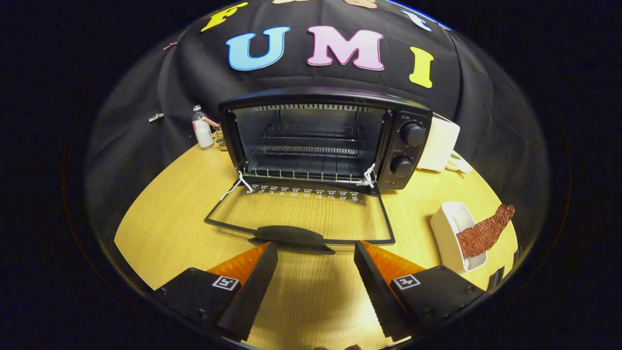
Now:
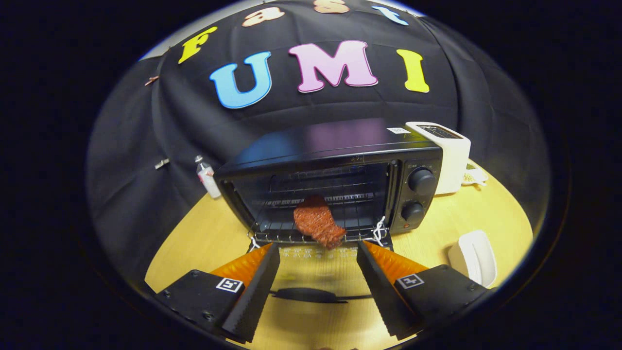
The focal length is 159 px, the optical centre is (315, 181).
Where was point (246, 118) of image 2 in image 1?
[250, 80]
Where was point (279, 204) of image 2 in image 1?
[269, 150]
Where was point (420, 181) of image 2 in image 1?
[411, 130]
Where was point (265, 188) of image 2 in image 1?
[259, 134]
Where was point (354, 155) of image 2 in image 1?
[356, 97]
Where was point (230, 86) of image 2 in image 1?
[242, 51]
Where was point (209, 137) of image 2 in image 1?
[208, 94]
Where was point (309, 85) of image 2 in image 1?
[318, 59]
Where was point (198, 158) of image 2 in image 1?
[196, 107]
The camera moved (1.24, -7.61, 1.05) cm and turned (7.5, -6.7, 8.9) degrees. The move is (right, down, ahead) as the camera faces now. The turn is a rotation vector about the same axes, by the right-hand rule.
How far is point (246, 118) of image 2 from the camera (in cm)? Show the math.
Same point in image 1: (250, 80)
Lens distortion: too large to triangulate
Estimated depth ≈ 63.9 cm
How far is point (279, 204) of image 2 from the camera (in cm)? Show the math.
Same point in image 1: (269, 150)
Lens distortion: too large to triangulate
Estimated depth ≈ 33.2 cm
